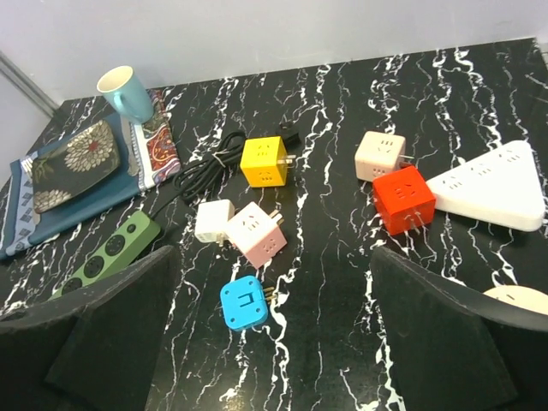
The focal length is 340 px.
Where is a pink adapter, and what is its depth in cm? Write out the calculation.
Position in the image: (252, 230)
Endpoints: (240, 211), (277, 251)
Span in pixels = √((277 - 240)² + (251 - 211)²) = 54 px
True span ≈ 7.6 cm
Distance = focal length · true span / span in pixels = 340 · 7.6 / 54 = 47.9 cm
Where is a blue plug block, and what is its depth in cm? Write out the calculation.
Position in the image: (242, 295)
Endpoints: (235, 280), (250, 326)
Span in pixels = √((250 - 235)² + (326 - 280)²) = 48 px
True span ≈ 6.6 cm
Distance = focal length · true span / span in pixels = 340 · 6.6 / 48 = 46.8 cm
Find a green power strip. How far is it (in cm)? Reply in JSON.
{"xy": [118, 252], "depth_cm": 51.8}
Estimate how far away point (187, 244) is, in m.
0.542
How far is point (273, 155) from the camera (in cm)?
51.5
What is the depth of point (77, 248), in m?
0.601
